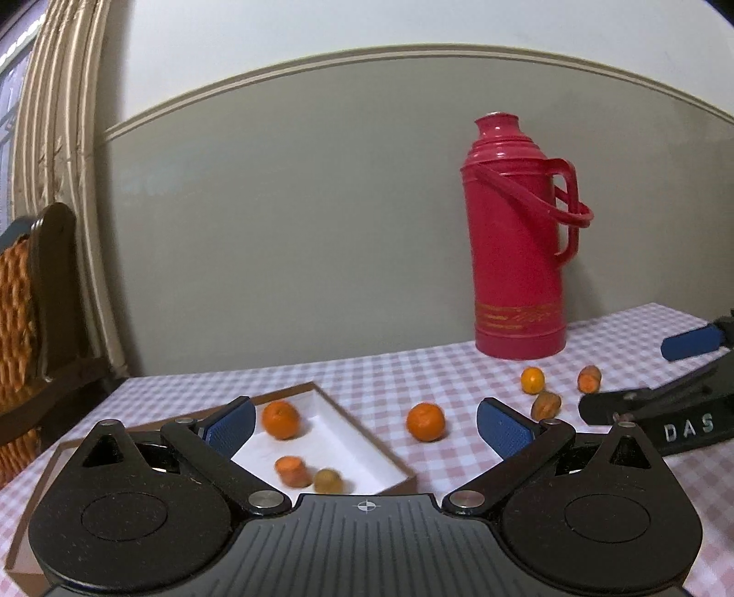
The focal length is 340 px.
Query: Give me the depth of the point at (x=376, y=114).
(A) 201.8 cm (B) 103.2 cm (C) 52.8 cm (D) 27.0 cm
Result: (C) 52.8 cm
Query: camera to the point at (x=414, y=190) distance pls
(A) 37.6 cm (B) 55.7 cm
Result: (B) 55.7 cm
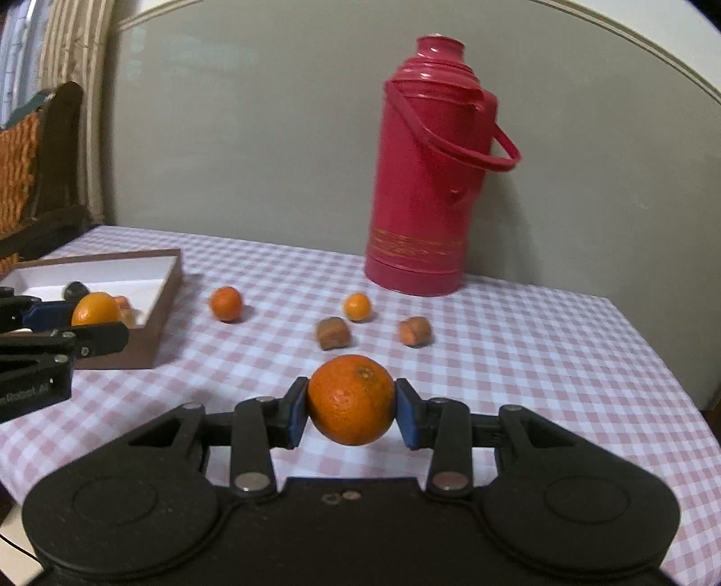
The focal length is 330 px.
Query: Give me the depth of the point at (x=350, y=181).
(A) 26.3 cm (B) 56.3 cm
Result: (B) 56.3 cm
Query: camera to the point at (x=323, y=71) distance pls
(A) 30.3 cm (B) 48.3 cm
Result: (B) 48.3 cm
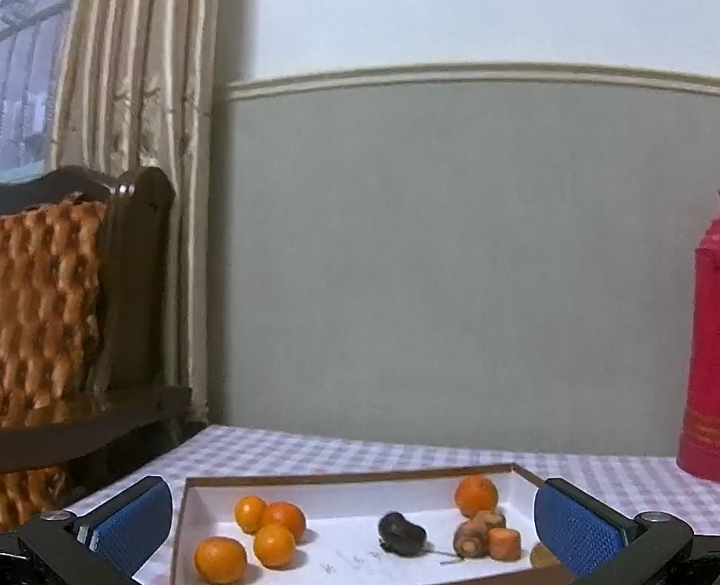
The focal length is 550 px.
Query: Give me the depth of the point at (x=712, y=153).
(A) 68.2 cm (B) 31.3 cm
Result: (A) 68.2 cm
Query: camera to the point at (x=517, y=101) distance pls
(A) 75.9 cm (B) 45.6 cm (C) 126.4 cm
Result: (A) 75.9 cm
